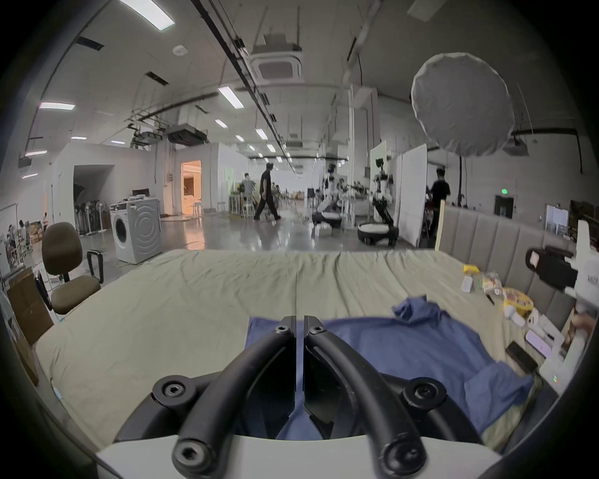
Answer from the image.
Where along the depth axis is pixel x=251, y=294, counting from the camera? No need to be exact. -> Estimated at 61 cm.
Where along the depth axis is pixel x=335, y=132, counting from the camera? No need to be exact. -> Estimated at 631 cm.
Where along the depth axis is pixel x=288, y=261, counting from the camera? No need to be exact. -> Estimated at 93 cm.
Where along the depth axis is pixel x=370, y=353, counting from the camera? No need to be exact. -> Estimated at 35 cm.
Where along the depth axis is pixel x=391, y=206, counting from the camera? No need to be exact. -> Estimated at 363 cm.
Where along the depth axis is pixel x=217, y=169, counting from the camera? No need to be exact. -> Estimated at 619 cm.
